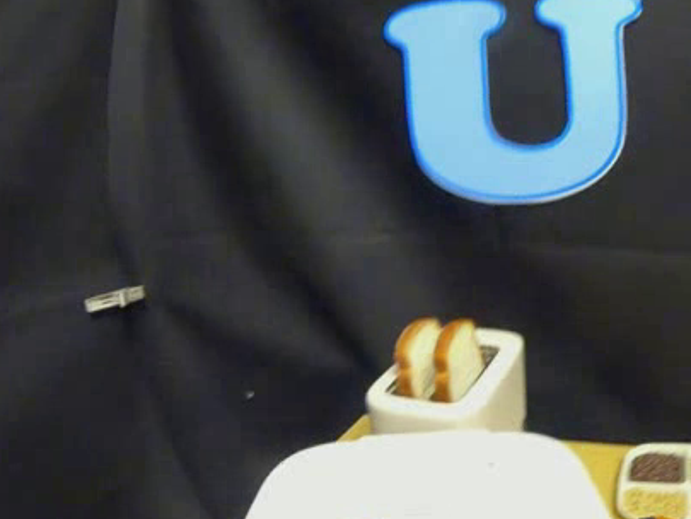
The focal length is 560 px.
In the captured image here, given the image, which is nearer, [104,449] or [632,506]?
[632,506]

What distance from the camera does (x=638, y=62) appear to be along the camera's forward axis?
54.3cm

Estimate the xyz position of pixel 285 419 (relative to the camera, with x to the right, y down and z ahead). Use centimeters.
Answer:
(-11.1, 29.7, 88.1)

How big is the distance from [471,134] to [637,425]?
0.49 m

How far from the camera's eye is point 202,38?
0.80 meters

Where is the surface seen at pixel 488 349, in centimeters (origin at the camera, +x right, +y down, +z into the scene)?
(17.0, 12.3, 63.1)

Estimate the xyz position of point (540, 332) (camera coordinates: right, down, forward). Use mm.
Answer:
(249, 107, 667)

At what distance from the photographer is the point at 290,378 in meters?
0.86

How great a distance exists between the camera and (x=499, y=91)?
641 mm

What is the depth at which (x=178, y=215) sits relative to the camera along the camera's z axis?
86.1 centimetres

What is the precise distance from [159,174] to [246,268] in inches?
9.12

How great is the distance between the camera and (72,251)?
31.40 inches

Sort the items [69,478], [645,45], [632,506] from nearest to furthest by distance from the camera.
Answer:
1. [632,506]
2. [645,45]
3. [69,478]

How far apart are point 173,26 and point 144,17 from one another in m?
0.06

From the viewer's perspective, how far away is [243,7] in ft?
2.55

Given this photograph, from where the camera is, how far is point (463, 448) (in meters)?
0.39

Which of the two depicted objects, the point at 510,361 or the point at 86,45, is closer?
the point at 510,361

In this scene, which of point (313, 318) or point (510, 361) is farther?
point (313, 318)

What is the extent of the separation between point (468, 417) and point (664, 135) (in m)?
0.43

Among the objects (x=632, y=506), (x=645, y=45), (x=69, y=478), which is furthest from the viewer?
(x=69, y=478)

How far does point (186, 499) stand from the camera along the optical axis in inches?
34.94

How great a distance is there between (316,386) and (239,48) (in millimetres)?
605

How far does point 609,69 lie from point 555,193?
19.1 centimetres
